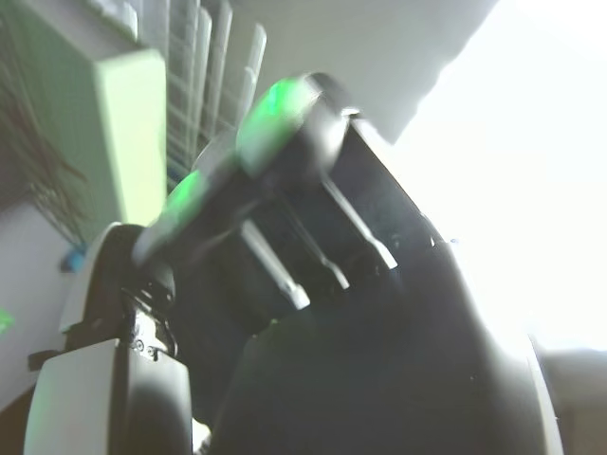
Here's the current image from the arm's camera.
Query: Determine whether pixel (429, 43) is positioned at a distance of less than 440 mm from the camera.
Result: yep
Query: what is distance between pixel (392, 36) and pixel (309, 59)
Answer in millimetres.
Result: 97 mm
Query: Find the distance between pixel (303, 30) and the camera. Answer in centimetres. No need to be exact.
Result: 35 cm
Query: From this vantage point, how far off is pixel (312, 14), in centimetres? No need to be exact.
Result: 34 cm
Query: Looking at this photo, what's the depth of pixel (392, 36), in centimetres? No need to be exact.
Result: 33 cm
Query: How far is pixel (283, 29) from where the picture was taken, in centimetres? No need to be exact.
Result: 35 cm
